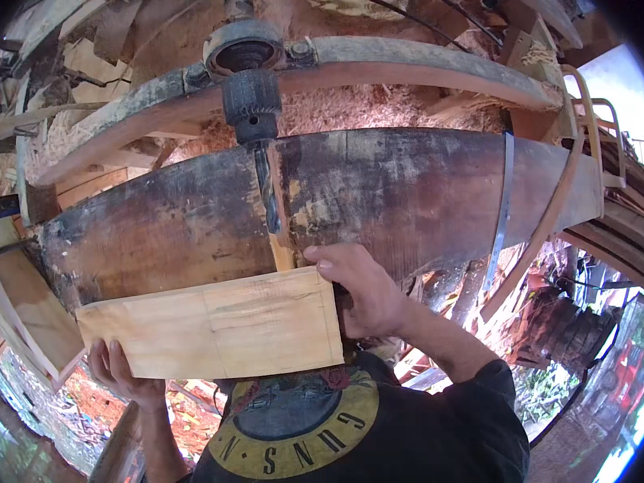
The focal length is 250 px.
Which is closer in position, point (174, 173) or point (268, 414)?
point (268, 414)

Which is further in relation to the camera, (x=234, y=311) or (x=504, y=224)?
(x=504, y=224)

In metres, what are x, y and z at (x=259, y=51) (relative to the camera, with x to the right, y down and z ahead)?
(-0.065, -0.212, 0.209)

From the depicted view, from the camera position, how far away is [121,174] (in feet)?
2.56

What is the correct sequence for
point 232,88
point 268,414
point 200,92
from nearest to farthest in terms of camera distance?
point 232,88, point 268,414, point 200,92

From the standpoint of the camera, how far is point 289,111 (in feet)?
2.35

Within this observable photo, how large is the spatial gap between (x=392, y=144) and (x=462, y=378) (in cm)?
37.0

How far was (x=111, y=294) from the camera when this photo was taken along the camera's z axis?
0.922ft

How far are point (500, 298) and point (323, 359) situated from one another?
0.40 metres

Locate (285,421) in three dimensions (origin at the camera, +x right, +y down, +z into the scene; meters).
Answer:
(-0.037, 0.195, 0.216)

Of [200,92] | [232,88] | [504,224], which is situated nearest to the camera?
[232,88]

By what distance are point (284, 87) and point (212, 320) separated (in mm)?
326

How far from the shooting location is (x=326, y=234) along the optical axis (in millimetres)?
323

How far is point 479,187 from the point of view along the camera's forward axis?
34.7cm

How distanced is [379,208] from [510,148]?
1.030 ft

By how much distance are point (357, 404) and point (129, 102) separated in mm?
491

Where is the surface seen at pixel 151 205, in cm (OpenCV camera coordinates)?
(-22.8, -5.2, 27.3)

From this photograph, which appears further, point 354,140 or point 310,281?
point 354,140

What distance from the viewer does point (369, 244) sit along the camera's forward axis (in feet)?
1.09

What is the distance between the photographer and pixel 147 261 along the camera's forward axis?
11.19 inches

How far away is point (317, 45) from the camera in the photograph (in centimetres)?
25.5

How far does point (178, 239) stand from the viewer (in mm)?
289

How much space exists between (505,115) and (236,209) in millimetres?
1258
